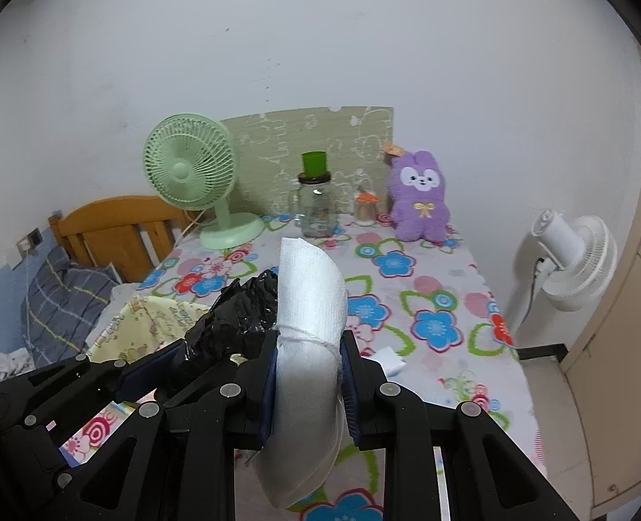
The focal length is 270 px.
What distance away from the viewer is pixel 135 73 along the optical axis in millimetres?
516

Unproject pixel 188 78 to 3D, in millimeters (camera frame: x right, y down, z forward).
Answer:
(-351, -505, 541)

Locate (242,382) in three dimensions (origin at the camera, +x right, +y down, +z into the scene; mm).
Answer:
(-27, 42, 83)

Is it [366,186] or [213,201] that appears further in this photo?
[366,186]

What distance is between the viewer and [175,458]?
0.187 feet

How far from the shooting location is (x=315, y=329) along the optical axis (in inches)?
3.79

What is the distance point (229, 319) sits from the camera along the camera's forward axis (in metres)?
0.137

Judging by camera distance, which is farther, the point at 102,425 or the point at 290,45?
the point at 290,45

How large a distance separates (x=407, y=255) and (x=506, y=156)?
1.409 ft

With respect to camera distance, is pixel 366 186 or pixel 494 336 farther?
pixel 366 186

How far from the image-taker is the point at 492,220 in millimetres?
665

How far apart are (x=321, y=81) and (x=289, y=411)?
2.185 feet

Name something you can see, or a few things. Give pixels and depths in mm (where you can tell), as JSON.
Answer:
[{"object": "white fan", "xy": [572, 260]}, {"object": "flowered tablecloth", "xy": [433, 286], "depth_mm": 442}, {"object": "white foam roll", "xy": [311, 304], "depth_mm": 101}]

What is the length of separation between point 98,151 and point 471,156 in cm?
120.5

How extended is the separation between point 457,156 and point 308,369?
0.692m

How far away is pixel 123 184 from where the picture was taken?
28.94 inches

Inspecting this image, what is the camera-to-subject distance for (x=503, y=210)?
0.643 meters

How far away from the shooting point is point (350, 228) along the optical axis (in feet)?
2.095
